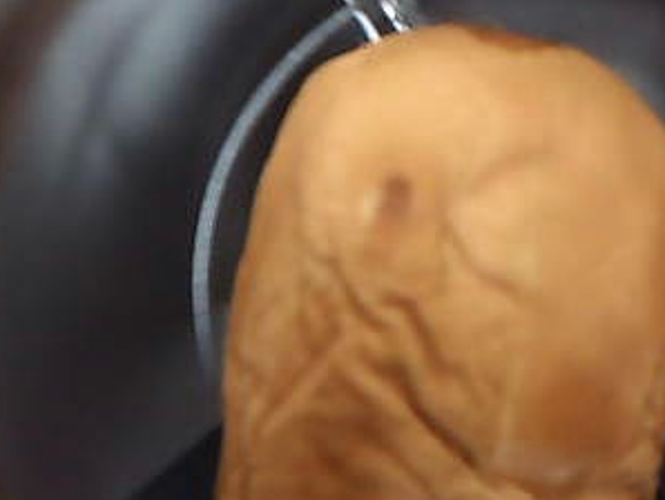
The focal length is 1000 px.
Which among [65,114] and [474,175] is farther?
[65,114]

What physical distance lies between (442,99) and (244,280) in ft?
0.080

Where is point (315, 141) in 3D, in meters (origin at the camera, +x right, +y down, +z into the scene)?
(-0.001, -0.009, 0.087)

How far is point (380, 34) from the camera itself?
0.150 metres

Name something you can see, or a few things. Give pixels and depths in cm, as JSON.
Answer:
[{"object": "pot", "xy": [23, 117], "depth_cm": 14.9}, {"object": "potato", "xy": [456, 344], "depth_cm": 8.1}]

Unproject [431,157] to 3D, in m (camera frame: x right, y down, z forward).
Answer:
(0.008, -0.008, 0.083)

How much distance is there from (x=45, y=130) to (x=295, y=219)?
7.7 centimetres

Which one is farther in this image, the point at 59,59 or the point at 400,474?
the point at 59,59

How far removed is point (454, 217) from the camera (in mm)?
82

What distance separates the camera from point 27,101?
0.148 m

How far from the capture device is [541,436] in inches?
3.19

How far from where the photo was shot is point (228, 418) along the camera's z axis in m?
0.090

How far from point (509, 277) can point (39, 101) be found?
0.091 metres

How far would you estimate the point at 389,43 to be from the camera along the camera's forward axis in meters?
0.090

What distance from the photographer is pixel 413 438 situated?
0.081 metres

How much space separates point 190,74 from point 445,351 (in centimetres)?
8.4

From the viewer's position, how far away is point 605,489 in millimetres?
84
